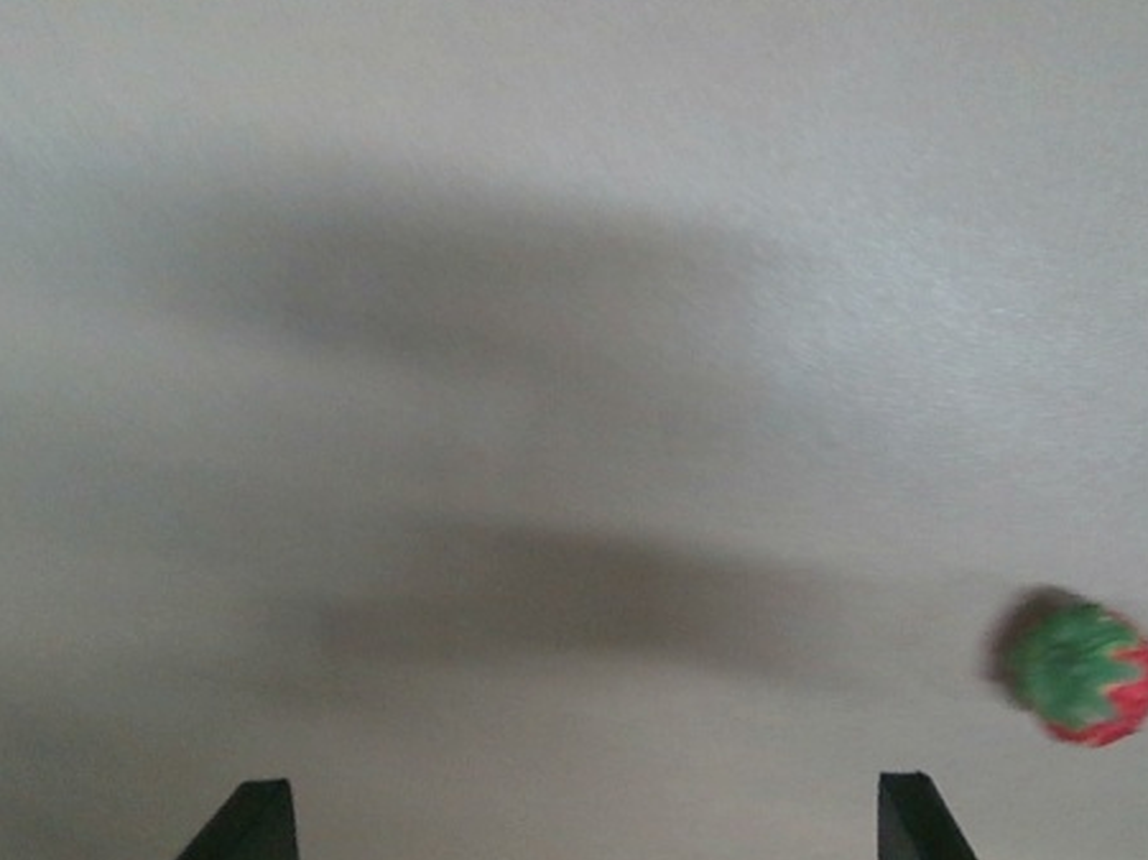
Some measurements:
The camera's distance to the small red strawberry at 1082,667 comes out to 0.224m.
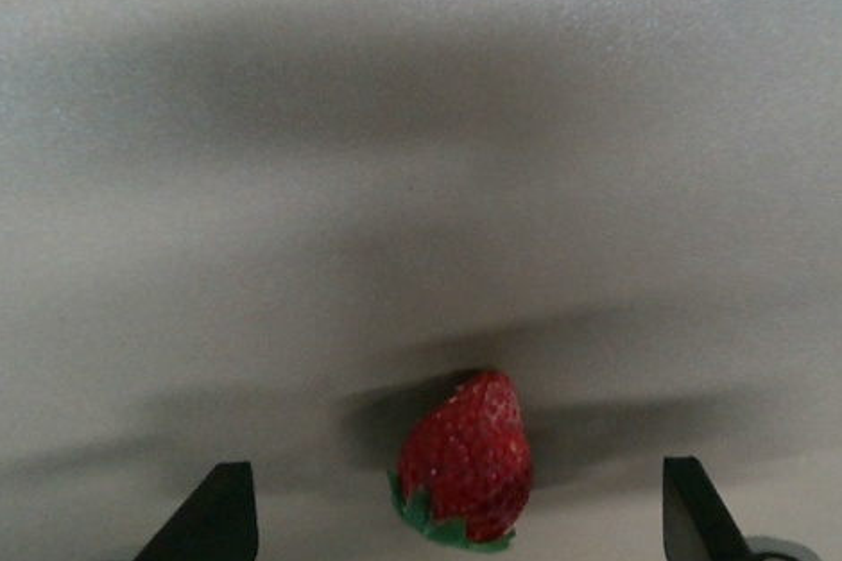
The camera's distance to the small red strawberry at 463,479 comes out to 0.154m.
